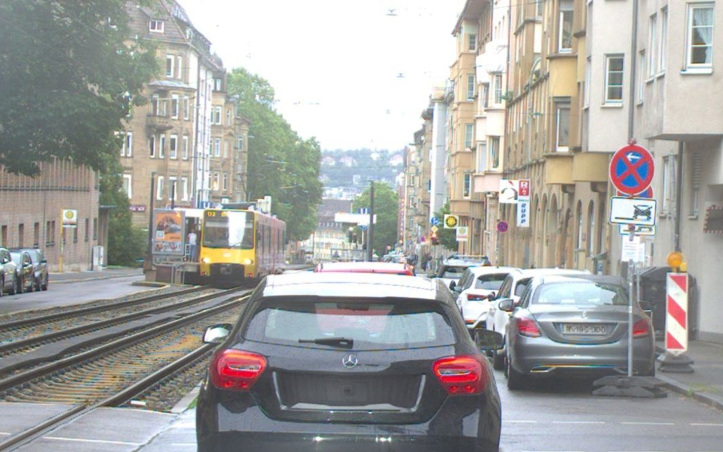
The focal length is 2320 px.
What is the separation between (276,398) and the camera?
12754 mm

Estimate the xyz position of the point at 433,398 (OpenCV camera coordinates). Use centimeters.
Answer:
(39, 93, 1261)

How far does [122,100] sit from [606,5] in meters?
14.0

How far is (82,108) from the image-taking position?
6403 centimetres

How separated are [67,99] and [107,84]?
2258 millimetres

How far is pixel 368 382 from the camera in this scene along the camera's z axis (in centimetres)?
1269

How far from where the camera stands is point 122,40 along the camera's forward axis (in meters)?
64.8

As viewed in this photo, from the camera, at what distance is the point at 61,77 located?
216 ft

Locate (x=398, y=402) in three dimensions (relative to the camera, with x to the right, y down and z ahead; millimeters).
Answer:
(201, 963, 12732)

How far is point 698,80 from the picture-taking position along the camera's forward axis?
43.6 meters

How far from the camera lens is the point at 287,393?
12721 mm

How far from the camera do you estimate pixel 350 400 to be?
48.4ft

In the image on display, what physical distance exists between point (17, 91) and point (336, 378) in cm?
5283

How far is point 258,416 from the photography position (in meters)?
12.7

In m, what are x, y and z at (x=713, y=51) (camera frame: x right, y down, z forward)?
(6.62, -3.27, 43.55)
